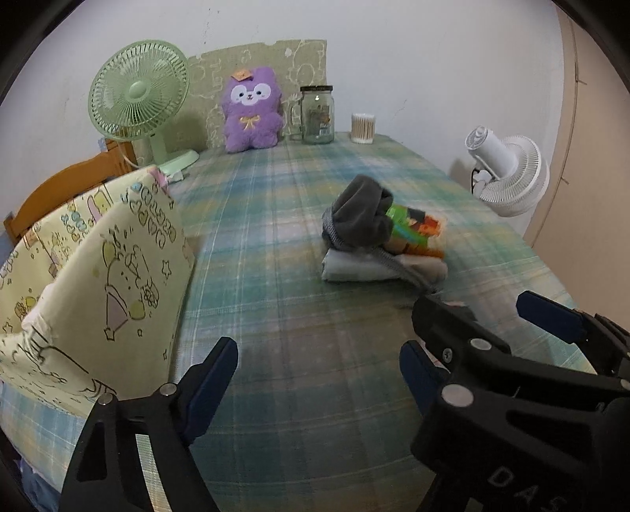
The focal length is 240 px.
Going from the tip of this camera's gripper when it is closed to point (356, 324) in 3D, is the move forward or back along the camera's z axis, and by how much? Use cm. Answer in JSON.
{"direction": "forward", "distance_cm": 2.5}

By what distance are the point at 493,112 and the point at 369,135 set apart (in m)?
0.557

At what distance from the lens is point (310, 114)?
17.15 inches

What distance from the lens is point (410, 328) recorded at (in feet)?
0.495

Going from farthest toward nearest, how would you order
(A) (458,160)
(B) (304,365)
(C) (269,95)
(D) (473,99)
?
(A) (458,160)
(D) (473,99)
(C) (269,95)
(B) (304,365)

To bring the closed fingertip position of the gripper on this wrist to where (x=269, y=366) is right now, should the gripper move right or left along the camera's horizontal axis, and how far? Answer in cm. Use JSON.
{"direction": "left", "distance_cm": 2.8}

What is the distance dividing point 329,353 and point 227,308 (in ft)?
0.263

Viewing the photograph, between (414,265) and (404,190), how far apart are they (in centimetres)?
18.0

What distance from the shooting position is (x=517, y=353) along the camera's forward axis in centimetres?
12.6

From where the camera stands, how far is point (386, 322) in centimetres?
15.6

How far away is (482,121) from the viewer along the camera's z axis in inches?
21.91

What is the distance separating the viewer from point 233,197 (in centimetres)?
29.7

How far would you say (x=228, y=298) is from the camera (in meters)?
0.174

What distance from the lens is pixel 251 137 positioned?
17.86 inches

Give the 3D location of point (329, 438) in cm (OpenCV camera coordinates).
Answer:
(0.6, 8.3, 10.4)

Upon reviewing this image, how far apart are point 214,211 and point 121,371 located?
23.4 centimetres

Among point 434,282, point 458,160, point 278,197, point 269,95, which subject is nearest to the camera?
point 434,282

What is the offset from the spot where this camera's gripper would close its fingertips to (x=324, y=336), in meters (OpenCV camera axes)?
(0.005, 0.004, 0.019)

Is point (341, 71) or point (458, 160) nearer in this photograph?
point (341, 71)

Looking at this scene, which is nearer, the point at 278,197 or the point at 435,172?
the point at 278,197

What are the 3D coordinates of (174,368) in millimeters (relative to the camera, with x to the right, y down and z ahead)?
(-93, 61, 130)

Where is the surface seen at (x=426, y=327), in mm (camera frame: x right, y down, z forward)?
(45, 22, 92)

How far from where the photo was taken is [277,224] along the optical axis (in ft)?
0.799

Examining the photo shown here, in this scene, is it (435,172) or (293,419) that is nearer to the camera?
(293,419)

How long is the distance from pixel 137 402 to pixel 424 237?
0.214 meters

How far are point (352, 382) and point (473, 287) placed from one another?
0.433 feet

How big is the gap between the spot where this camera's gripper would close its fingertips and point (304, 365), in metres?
0.020
